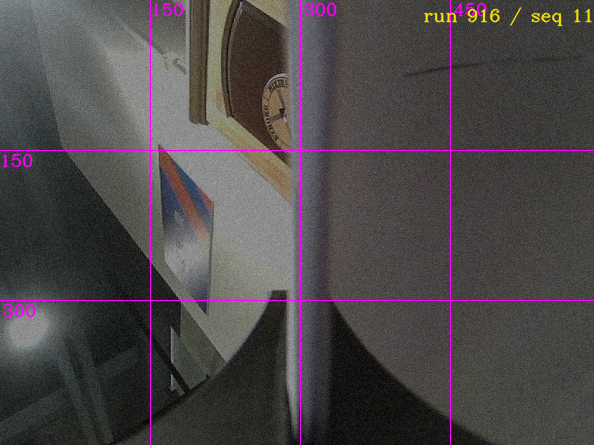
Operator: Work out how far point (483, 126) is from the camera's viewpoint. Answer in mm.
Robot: 208 mm, roughly.
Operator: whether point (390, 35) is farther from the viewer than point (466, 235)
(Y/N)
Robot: N
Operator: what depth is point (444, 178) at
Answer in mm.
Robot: That's 211 mm.
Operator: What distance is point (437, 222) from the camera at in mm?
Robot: Close to 234 mm.
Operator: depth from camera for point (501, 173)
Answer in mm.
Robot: Roughly 224 mm.
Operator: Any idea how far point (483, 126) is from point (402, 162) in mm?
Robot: Somewhere around 39 mm.
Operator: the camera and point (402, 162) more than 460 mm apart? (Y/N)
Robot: N
